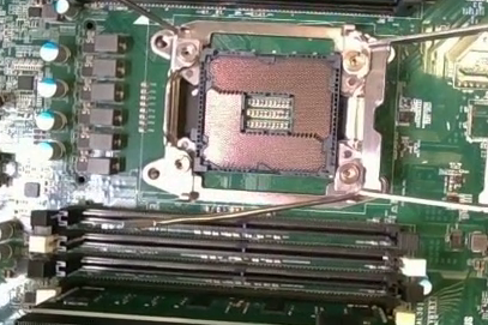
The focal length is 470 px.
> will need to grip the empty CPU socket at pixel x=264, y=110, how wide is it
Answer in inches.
2 inches
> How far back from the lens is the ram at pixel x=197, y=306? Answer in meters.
0.18 meters
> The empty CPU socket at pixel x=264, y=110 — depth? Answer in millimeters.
200 millimeters
